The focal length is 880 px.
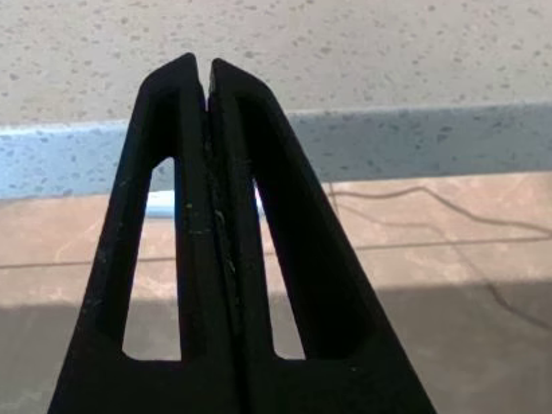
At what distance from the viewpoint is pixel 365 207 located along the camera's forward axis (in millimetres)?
1488

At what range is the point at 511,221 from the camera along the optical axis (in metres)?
1.47

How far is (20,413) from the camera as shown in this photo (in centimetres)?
123.2

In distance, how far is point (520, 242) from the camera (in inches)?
57.10

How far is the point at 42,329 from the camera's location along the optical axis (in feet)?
4.34

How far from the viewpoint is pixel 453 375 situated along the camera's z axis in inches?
51.14

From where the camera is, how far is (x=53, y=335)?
131.8cm

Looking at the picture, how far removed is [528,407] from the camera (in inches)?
50.05

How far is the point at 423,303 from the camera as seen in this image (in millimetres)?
1369
